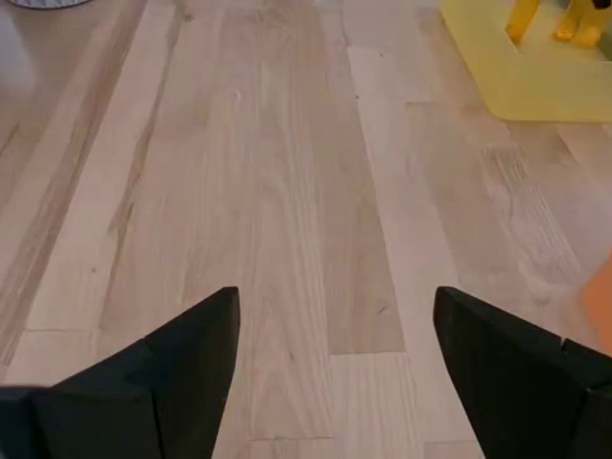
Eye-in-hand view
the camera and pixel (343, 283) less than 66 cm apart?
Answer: Yes.
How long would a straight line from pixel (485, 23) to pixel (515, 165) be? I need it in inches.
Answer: Roughly 5.9 in.
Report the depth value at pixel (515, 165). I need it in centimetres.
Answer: Roughly 36.2 cm.
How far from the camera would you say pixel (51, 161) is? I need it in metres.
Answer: Roughly 0.330 m.
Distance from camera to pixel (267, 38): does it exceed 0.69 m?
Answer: No.
